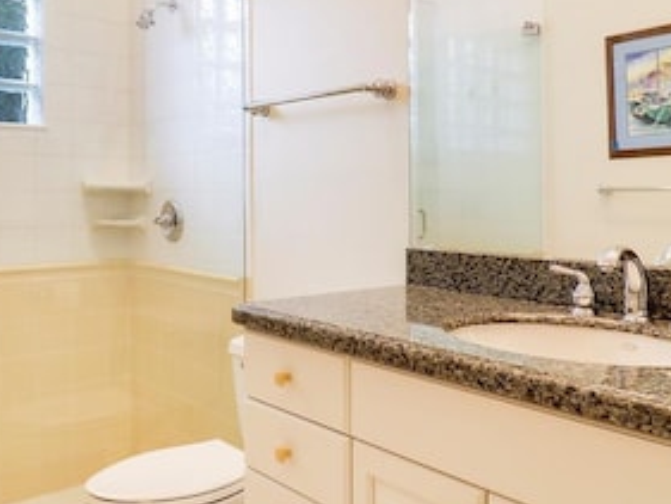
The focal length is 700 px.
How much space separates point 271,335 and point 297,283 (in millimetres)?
741

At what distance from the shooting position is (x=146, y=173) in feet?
8.34

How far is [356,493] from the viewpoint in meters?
1.14

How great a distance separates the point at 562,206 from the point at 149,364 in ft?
5.43

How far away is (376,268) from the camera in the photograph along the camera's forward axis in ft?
5.88

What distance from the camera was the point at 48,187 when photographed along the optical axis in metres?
2.39

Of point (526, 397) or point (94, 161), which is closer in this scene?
point (526, 397)

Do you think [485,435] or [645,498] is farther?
[485,435]

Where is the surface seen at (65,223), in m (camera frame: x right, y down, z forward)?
(-0.96, -0.11, 2.43)

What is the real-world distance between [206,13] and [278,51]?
42cm

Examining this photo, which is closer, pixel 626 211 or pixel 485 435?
pixel 485 435

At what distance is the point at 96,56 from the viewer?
2419 mm

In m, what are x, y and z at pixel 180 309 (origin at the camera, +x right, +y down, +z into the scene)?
(-0.55, 0.19, 2.43)

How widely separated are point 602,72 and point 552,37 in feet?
0.48

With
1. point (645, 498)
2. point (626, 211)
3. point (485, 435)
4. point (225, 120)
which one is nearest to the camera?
point (645, 498)

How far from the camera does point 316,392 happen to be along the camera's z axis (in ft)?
3.95

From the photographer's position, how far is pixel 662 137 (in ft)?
4.21

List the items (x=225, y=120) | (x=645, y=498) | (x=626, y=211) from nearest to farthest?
(x=645, y=498)
(x=626, y=211)
(x=225, y=120)

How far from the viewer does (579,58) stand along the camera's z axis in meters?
1.41

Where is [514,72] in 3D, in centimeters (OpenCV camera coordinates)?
(39, -40, 153)

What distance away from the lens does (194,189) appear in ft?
7.83

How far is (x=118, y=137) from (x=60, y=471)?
1188 mm

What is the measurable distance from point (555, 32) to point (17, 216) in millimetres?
1791
